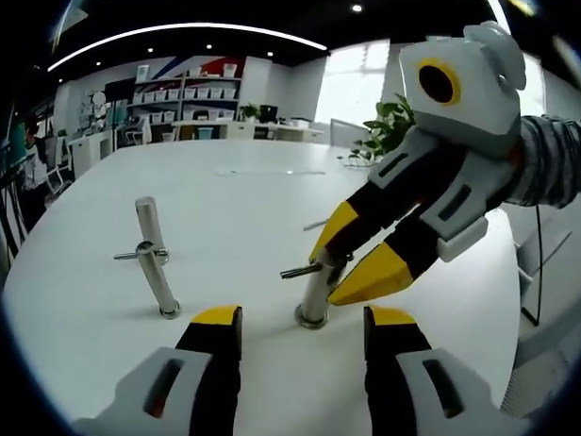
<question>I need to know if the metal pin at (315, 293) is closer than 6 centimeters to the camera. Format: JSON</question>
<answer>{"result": false}</answer>
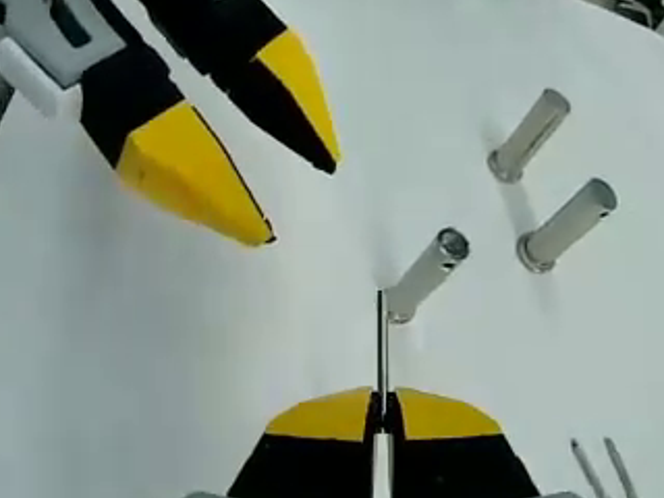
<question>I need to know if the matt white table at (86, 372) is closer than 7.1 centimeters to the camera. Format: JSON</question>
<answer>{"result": false}</answer>
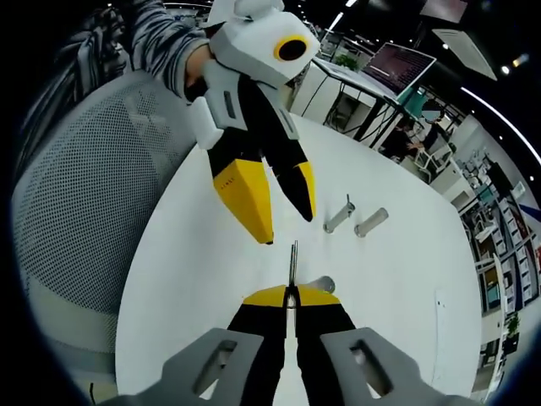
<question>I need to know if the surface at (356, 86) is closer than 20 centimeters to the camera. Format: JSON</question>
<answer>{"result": false}</answer>
